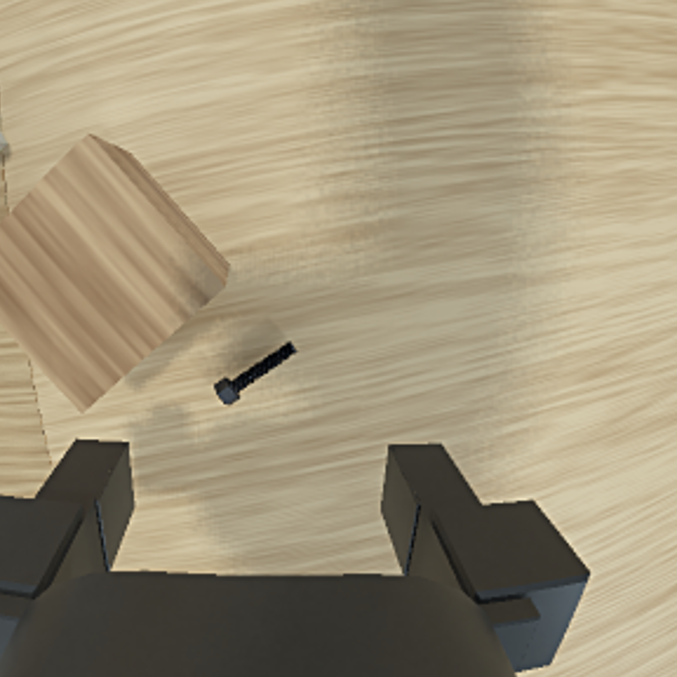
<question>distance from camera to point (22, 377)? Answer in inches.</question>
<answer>Around 7.6 inches</answer>
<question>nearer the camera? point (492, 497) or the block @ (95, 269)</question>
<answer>The block @ (95, 269)</answer>
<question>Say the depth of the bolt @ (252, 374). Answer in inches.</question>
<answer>Around 8.0 inches</answer>
